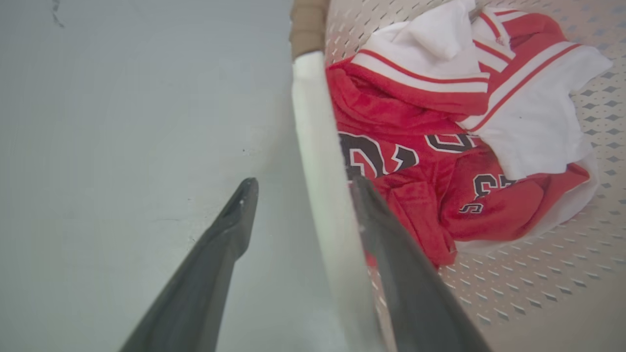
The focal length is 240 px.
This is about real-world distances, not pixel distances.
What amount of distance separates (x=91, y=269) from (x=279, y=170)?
0.724 ft

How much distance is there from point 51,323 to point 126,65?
28.7 cm

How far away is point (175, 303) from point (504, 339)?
0.19 meters

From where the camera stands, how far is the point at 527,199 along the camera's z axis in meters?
0.20

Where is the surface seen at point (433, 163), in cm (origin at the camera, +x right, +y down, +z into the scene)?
(10.8, -0.5, 21.3)

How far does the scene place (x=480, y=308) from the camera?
161 millimetres

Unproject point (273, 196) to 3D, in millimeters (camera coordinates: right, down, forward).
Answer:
(-39, 29, 246)

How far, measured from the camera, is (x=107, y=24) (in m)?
0.23

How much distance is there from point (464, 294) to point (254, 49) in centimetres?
27.9

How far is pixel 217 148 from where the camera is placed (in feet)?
0.79

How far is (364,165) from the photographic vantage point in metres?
0.20

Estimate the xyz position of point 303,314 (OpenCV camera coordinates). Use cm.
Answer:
(-0.9, 15.4, 25.1)

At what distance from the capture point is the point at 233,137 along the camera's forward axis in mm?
242

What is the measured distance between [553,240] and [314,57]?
0.857 ft

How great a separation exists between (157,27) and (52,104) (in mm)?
132

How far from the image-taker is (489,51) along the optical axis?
0.592ft

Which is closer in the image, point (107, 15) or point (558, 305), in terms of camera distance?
point (558, 305)

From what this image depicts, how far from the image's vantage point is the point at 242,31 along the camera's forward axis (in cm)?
23.6

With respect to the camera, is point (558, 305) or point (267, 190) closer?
point (558, 305)

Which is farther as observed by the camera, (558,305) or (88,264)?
(88,264)

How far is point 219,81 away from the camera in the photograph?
0.781 ft
